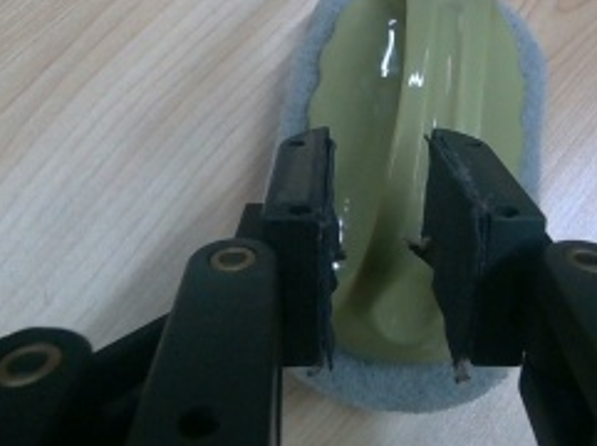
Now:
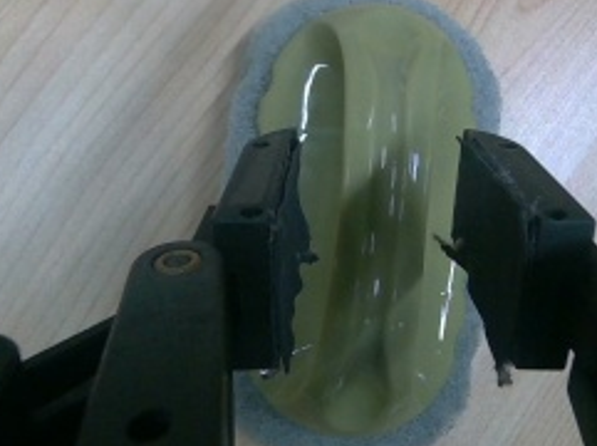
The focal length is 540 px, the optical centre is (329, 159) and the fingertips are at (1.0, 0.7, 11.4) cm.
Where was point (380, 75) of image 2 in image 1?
[439, 15]
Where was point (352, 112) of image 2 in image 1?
[411, 54]
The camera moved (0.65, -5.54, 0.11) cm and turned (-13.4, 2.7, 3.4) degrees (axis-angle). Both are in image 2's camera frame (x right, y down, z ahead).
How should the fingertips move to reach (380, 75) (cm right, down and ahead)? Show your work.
In image 1: (439, 15)
Lens distortion: small
Corrected for the turn = (439, 15) rotated by (13.4, -2.7, -3.4) degrees = (409, -136)
Parallax in y = -136 - 75 = -211 px
Pixels from centre = -136 - 159 = -295 px
Depth = (focal length · move down - pixels from centre · move ahead) / parallax = (540 · (-5.54) - (-295) · 0.11) / (-211) = (-2991.6 - (-32.45)) / (-211) = -2959.15 / (-211) = 14.0 cm
Right of the camera = (x - centre x) · depth / focal length = (380 - 329) · 14.0 / 540 = 1.3 cm
Down from the camera = (y - centre y) · depth / focal length = (75 - 159) · 14.0 / 540 = -2.2 cm
Offset = (right, down, depth) - fingertips = (1.3, -2.2, 14.0) - (1.0, 0.7, 11.4) = (0.3, -2.9, 2.6) cm
Would the fingertips close on that exact spot? no
